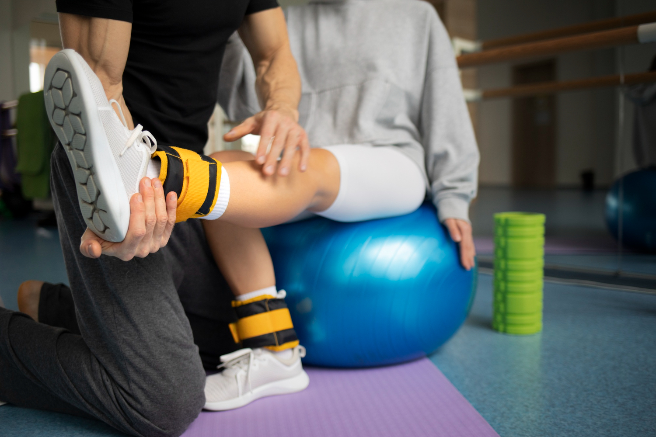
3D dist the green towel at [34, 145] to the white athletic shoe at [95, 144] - 2.35 m
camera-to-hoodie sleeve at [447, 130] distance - 1.75 m
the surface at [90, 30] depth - 1.26 m
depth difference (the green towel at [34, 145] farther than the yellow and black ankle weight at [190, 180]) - 2.05 m
